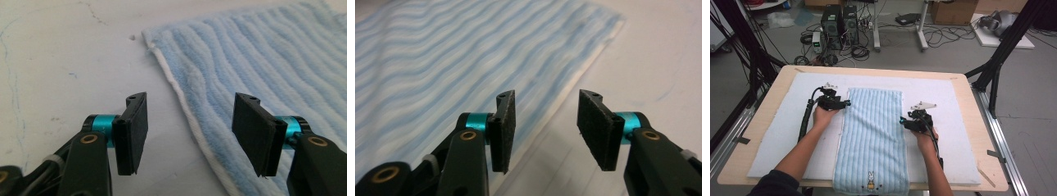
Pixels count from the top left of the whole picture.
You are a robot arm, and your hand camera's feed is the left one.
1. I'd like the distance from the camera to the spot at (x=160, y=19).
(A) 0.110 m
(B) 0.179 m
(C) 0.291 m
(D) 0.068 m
B
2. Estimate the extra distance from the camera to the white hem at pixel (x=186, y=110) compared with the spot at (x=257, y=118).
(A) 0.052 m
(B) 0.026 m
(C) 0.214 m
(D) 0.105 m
A
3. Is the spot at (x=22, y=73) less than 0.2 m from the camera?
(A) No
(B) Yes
B
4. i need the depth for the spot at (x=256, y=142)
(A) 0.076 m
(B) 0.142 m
A
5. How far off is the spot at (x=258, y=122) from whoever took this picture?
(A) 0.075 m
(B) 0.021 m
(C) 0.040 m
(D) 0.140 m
A
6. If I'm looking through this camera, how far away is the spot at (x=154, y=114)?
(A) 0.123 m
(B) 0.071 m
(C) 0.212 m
A
